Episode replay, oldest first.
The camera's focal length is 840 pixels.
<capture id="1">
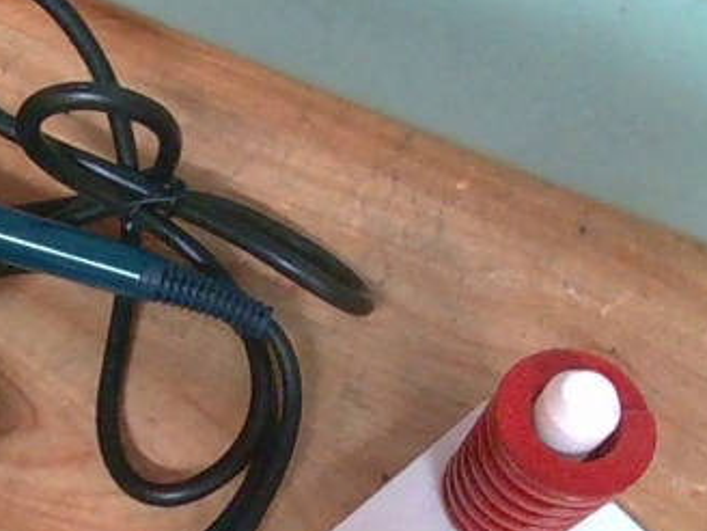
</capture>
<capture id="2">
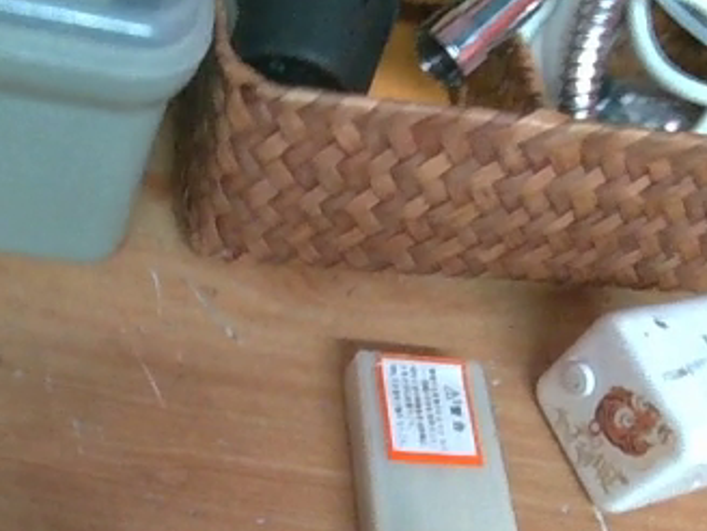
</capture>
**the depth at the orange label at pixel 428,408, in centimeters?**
28.9

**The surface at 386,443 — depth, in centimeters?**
27.6

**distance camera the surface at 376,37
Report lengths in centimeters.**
27.4

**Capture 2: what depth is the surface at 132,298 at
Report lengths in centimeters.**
29.9

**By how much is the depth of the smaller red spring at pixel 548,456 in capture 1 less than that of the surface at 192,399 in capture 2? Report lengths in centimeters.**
12.7

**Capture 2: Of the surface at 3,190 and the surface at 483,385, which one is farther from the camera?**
surface at 483,385

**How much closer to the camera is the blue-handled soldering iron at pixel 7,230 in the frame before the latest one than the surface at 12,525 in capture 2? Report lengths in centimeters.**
3.7

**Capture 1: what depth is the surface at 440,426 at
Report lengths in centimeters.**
22.7

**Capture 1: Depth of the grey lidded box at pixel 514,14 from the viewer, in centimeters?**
21.4

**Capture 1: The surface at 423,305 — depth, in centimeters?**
24.7

